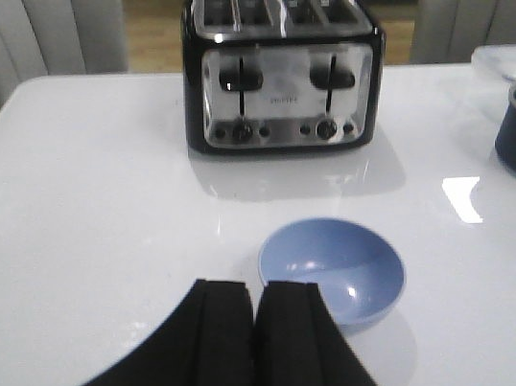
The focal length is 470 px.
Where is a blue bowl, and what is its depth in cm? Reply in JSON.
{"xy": [355, 267], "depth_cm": 48.2}
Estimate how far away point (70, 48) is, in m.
1.561
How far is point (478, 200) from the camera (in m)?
0.589
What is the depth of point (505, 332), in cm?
44.0
